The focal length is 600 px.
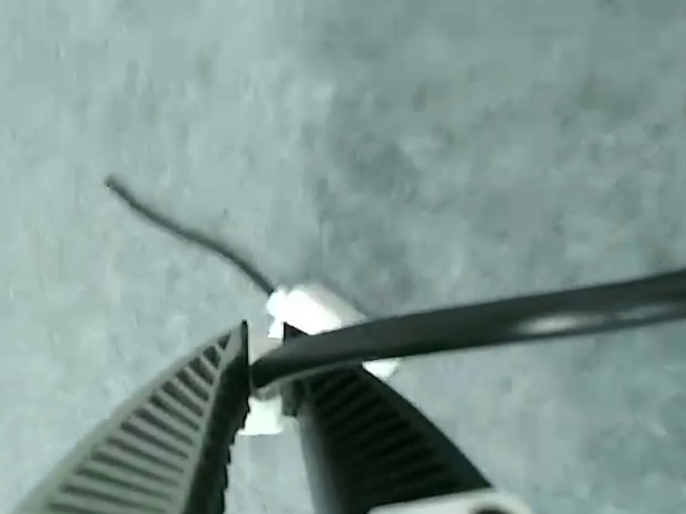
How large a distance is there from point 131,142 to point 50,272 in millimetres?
78

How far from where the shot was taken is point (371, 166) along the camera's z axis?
205mm

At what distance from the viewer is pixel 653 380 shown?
17.9 cm

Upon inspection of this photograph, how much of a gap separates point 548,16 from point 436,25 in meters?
0.033

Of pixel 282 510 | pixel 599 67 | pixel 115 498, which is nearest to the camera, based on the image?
pixel 115 498

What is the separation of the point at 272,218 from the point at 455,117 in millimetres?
74

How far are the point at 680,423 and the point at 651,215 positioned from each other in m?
0.060

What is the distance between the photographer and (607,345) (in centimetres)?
18.3

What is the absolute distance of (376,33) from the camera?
0.197 metres

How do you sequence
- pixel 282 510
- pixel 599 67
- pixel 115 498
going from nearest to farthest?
pixel 115 498 → pixel 599 67 → pixel 282 510

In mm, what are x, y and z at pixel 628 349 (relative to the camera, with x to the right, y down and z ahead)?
(83, 27, 181)

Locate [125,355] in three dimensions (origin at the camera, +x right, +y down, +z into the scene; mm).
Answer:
(-96, 44, 262)

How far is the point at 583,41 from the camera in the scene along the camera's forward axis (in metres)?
0.175

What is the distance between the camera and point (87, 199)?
255mm

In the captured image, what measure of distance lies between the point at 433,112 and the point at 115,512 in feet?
0.502

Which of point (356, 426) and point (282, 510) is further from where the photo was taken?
point (282, 510)

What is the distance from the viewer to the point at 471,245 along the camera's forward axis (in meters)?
0.196

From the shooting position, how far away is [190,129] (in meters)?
0.229

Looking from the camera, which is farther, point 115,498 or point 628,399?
point 628,399

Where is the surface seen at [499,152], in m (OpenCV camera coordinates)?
(0.048, -0.033, 0.189)

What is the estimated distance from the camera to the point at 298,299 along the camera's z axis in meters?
0.211

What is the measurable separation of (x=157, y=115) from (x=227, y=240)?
0.188ft

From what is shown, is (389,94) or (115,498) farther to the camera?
(389,94)
